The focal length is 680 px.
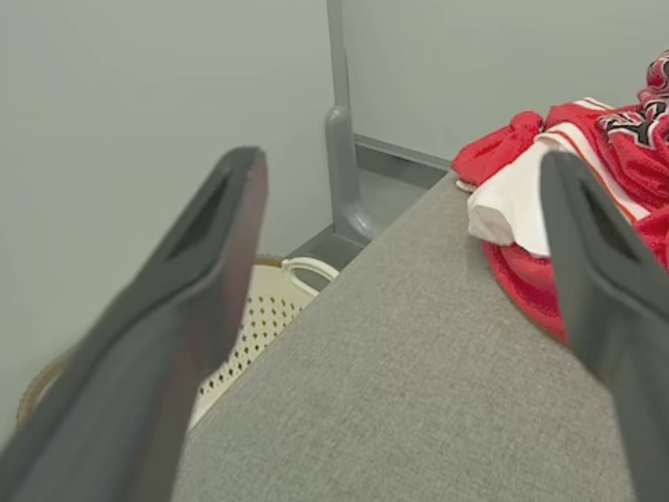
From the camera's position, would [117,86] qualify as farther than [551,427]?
Yes

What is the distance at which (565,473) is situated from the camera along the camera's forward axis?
0.286m

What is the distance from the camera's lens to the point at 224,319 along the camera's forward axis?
8.8cm

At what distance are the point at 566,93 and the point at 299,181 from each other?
366 mm

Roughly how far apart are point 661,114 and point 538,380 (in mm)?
162

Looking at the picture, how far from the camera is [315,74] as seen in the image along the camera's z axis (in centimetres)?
77.7

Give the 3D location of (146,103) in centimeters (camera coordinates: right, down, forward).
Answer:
(-17.4, -13.6, 62.2)

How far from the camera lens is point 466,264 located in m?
0.399

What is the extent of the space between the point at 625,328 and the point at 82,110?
0.575 metres

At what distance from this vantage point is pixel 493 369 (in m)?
0.331

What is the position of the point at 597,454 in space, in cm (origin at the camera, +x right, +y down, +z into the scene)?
(10.9, 8.3, 28.9)

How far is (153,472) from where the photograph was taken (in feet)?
0.241

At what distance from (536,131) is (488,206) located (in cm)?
14.0

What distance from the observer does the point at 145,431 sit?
0.071 m

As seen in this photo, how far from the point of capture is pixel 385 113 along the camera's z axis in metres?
1.059

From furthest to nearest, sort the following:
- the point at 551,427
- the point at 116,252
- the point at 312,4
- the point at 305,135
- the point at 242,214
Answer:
the point at 305,135
the point at 312,4
the point at 116,252
the point at 551,427
the point at 242,214

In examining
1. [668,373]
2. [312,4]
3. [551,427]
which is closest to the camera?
[668,373]

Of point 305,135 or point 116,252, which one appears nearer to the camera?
point 116,252

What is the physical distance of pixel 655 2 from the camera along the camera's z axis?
729 mm

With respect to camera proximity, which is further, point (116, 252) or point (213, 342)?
point (116, 252)

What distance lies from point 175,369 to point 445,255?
34.4 cm

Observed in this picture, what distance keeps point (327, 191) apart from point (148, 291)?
79.8cm

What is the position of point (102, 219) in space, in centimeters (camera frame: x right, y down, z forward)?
(-21.3, -3.1, 63.7)
